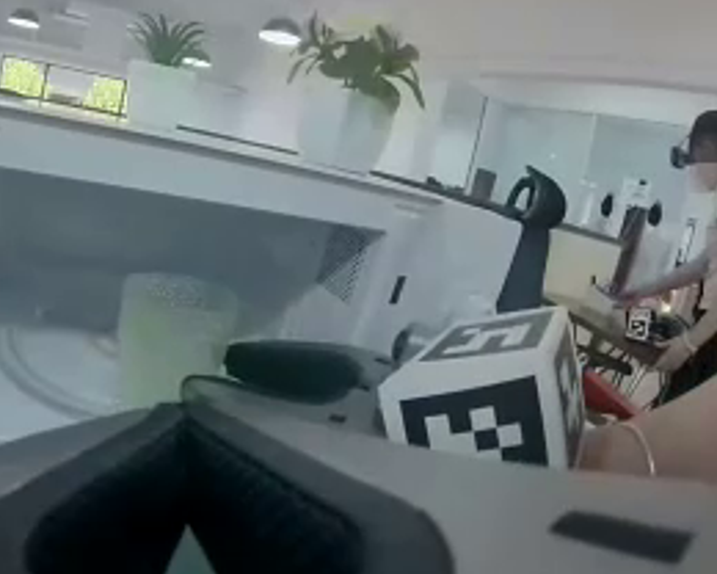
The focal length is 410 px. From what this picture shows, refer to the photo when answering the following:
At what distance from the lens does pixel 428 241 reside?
1.102 ft

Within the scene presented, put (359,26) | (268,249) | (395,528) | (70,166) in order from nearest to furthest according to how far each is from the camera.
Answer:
(395,528) → (70,166) → (359,26) → (268,249)

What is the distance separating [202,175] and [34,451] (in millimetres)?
173

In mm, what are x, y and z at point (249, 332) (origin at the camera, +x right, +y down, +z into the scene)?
(-111, 50, 439)

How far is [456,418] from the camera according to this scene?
17.2 centimetres

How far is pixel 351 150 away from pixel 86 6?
5.563 metres

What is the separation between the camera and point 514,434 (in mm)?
167

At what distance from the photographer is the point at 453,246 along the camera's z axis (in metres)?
0.334

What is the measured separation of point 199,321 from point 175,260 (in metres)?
0.279

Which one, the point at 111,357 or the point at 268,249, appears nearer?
the point at 111,357

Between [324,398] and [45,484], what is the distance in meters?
0.201

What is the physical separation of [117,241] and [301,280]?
24.2cm

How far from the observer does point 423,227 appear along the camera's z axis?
33.2 centimetres

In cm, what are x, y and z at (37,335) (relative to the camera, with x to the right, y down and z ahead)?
(-26.9, 5.7, 29.3)

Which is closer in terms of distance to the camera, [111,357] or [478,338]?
[478,338]

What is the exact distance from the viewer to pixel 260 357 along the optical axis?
0.899 ft

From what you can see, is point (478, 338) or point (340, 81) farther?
point (340, 81)

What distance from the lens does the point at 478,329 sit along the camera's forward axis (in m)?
0.216

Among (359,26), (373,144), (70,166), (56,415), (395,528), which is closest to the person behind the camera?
(395,528)

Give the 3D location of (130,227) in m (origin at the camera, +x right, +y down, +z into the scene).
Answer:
(-0.265, -0.064, 0.442)

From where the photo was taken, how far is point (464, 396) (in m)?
0.171

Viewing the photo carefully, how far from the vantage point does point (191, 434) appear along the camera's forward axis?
10.0cm

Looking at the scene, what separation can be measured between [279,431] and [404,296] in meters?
0.257
